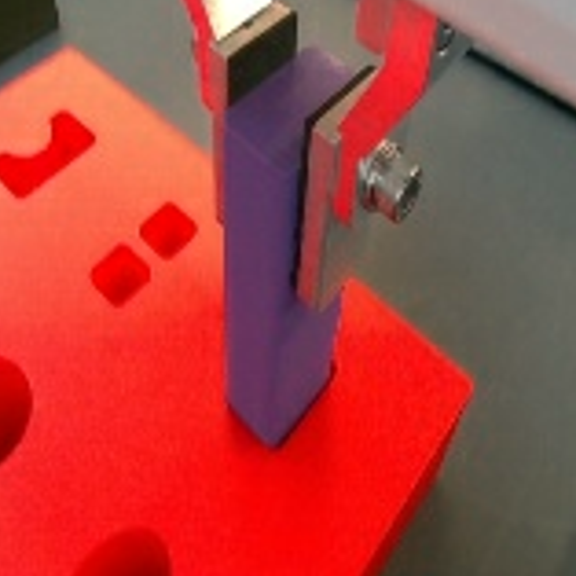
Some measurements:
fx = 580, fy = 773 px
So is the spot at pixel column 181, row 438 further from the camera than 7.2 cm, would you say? Yes.
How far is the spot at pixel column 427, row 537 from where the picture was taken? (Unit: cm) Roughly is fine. Close to 22 cm.
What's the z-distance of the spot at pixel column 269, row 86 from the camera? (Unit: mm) I'd estimate 139 mm.
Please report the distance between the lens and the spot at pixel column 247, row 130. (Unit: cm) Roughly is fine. It's roughly 13 cm from the lens.
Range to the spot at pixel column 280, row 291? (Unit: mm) It's roughly 146 mm from the lens.
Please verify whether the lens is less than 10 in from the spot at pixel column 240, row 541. Yes.
